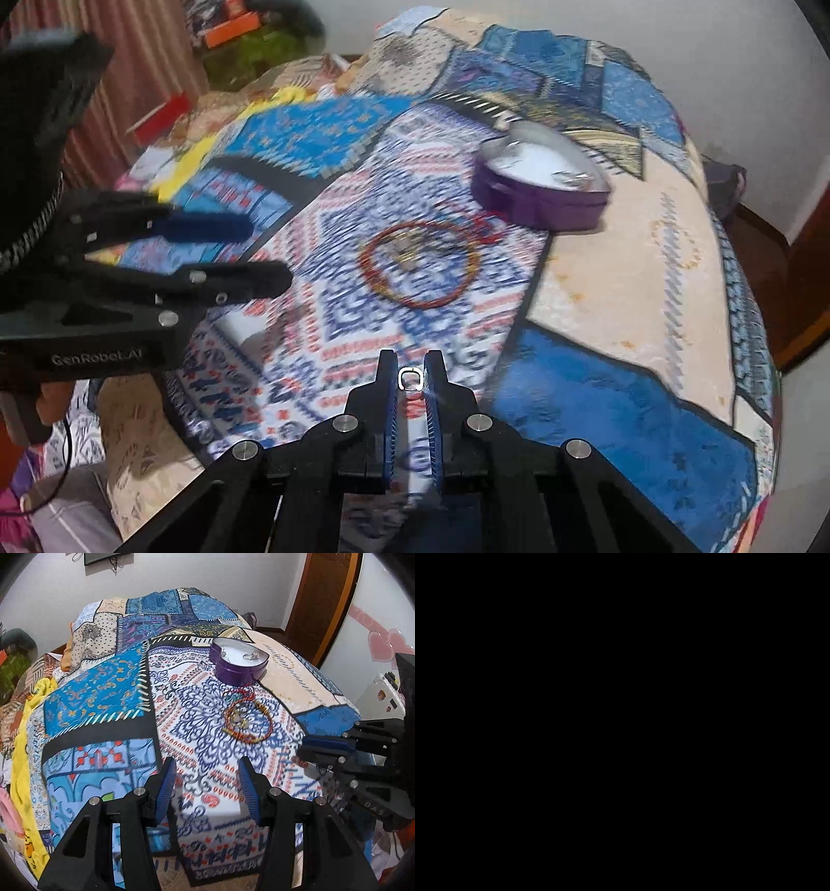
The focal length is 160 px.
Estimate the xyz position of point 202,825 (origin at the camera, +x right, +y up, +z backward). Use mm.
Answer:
(-4, -84, -109)

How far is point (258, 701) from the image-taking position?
0.203 m

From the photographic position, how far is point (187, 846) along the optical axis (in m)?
0.096

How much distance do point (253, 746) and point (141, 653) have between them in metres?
0.254

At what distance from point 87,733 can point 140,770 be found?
7.7 centimetres

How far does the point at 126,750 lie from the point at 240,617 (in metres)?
0.768

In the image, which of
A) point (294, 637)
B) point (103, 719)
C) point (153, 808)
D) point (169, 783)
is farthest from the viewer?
point (294, 637)

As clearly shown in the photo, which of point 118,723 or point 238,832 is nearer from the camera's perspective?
point 238,832

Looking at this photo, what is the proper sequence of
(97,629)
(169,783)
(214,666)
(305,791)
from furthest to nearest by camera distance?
(97,629)
(214,666)
(305,791)
(169,783)

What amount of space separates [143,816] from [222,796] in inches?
3.19

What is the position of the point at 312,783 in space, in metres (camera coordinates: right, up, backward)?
(0.104, -0.062, -0.125)

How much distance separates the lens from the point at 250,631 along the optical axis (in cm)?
37.8

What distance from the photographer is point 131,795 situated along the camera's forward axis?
73 mm

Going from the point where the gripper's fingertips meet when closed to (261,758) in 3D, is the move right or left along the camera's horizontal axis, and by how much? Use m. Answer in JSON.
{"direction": "right", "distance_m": 0.054}

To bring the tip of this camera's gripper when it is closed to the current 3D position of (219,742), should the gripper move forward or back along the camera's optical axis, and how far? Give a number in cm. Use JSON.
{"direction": "forward", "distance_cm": 2.6}

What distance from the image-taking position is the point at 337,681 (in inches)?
34.86

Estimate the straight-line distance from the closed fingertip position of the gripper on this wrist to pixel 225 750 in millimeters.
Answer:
28

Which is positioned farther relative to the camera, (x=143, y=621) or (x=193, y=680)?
(x=143, y=621)

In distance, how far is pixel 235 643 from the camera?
255mm

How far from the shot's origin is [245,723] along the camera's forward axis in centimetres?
17.8

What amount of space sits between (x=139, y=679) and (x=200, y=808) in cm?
18.6

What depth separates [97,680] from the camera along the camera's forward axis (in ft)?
0.685

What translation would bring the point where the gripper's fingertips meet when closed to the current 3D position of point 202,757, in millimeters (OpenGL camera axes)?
(-5, -1, -22)

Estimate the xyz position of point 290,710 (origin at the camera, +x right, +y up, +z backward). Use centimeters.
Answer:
(10.8, 1.2, -19.0)

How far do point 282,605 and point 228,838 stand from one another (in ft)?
7.685

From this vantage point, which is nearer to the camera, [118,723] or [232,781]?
[232,781]

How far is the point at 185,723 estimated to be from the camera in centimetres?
17.6
